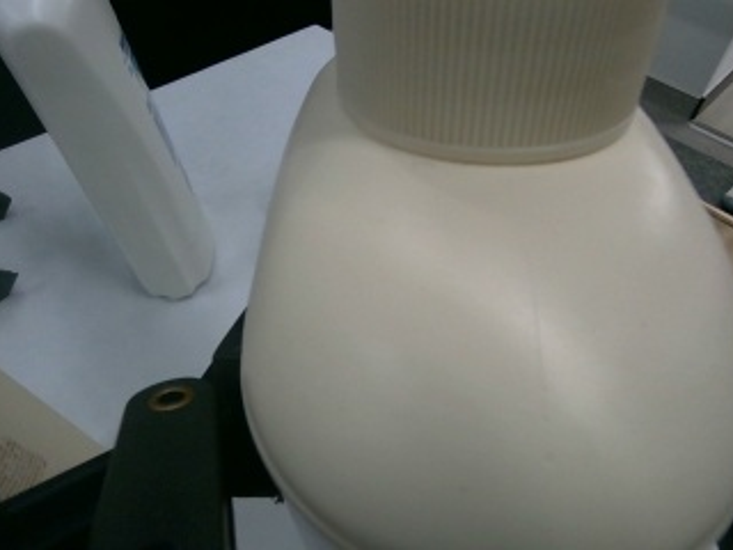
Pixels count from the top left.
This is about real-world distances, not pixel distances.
> how far is it the point at (381, 312) to the point at (166, 161)
Round it.
Close to 27 centimeters.
> Tell me which of the point at (704, 76) and the point at (134, 161) is more distant from the lens.
The point at (704, 76) lies farther out.
> What depth would a depth sensor at the camera report for the point at (166, 161)? Round it.
29 centimeters.
> What's the z-distance of the point at (381, 312) from the camera? Round it.
The point at (381, 312) sits about 6 centimeters away.
> How far back from the lens is the point at (402, 230)? Round it.
The point at (402, 230) sits about 7 centimeters away.
> How far are the point at (704, 76) and the point at (134, 161) from each other? Round it.
Best guess: 170 centimeters.
> I'd like the distance from the camera to the point at (314, 365). Round it.
Roughly 6 centimeters.
